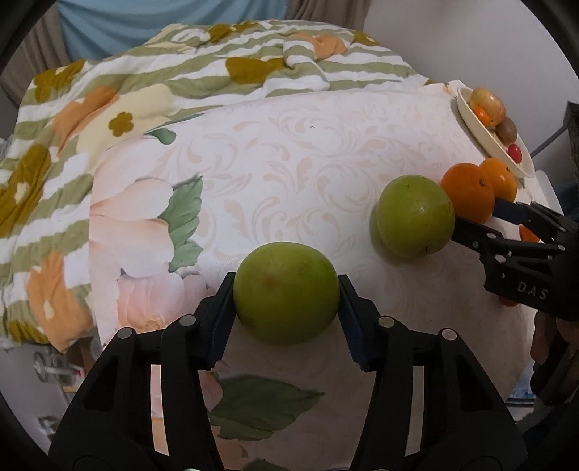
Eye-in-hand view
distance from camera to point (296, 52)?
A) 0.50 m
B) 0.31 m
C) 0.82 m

A)

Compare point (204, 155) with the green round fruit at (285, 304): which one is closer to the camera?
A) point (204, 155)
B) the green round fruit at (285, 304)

B)

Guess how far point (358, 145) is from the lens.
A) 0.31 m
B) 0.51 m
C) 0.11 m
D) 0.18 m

D)

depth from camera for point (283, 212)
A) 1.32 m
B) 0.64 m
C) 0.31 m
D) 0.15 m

D)

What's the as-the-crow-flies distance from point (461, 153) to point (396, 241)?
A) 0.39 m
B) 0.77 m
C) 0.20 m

C)

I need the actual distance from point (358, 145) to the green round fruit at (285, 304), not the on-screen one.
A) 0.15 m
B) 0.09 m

A)

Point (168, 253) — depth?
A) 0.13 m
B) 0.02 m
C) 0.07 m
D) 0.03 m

A)

